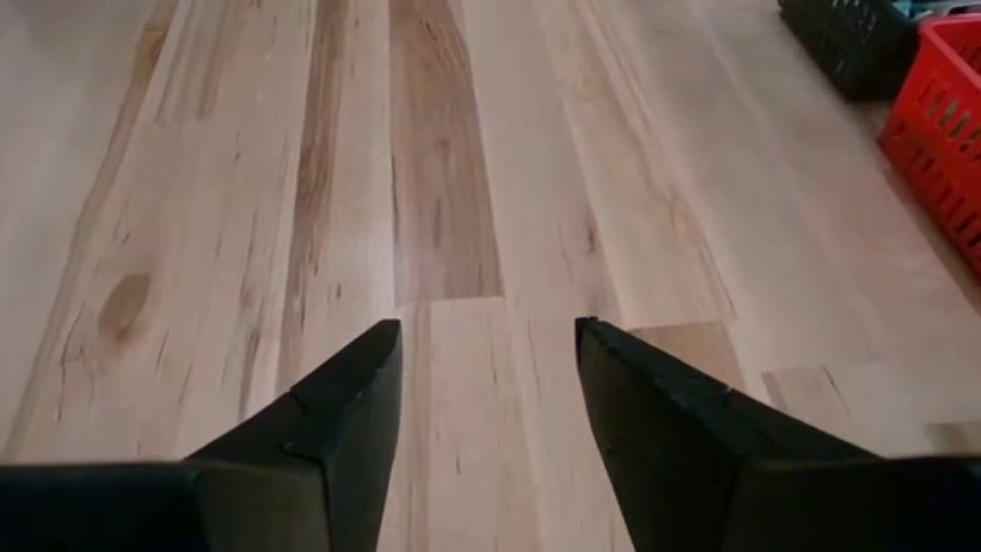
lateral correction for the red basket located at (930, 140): right
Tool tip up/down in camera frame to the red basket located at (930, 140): up
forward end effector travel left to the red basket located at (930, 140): 0.131 metres
